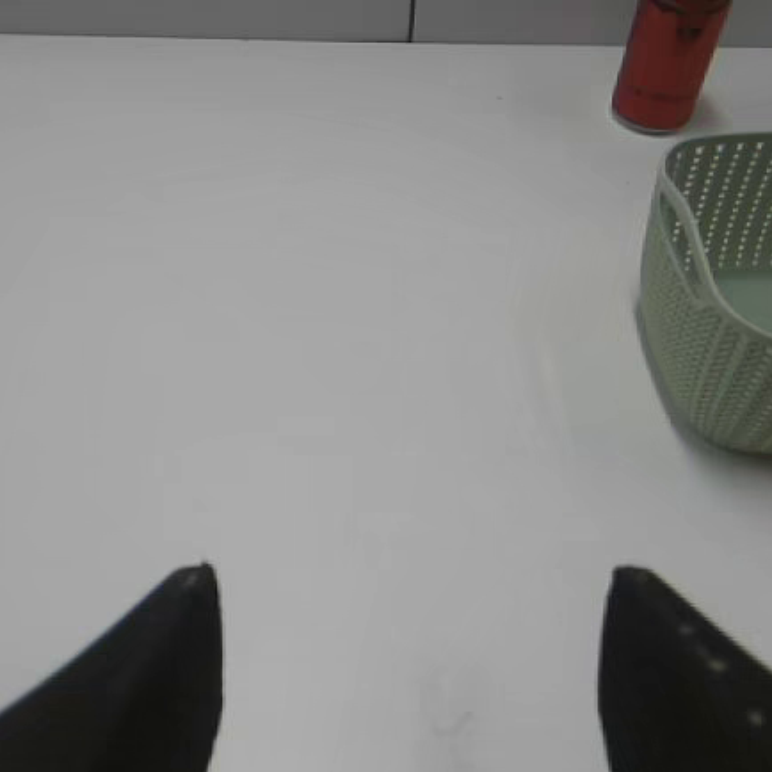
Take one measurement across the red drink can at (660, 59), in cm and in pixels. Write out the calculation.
Actual size ≈ 5.5 cm
Endpoints: (624, 50), (707, 72)
Apparent size = √((707 − 624)² + (72 − 50)²) = 86 px
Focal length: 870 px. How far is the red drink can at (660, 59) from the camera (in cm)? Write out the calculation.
Depth = focal length × actual size ÷ apparent size = 870 × 5.5 ÷ 86 = 55.6 cm
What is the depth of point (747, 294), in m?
0.495
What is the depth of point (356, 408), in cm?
44.0
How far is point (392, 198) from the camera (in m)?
0.550
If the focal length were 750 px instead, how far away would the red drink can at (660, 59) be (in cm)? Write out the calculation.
Depth = focal length × actual size ÷ apparent size = 750 × 5.5 ÷ 86 = 48.0 cm
